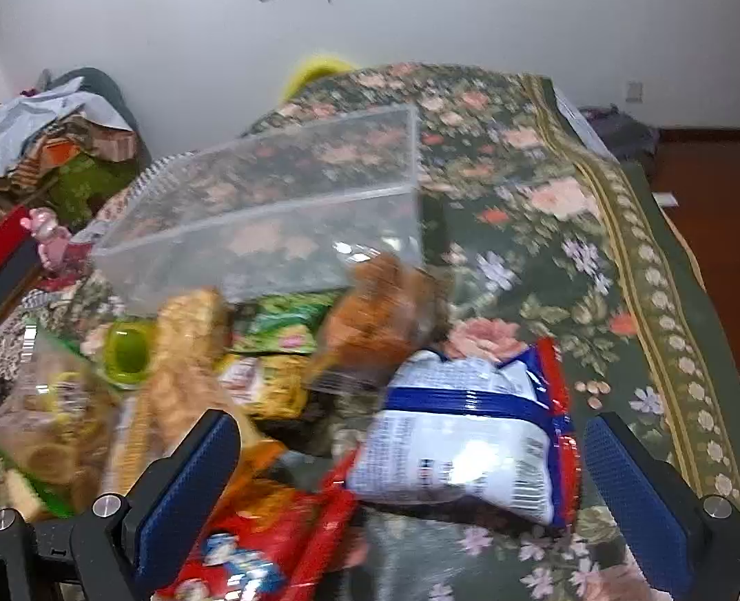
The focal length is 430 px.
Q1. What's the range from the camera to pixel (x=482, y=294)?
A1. Approx. 26.6 cm.

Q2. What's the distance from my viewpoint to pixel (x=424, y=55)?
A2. Approx. 142.3 cm.

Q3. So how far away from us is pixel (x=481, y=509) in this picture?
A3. Approx. 16.5 cm.

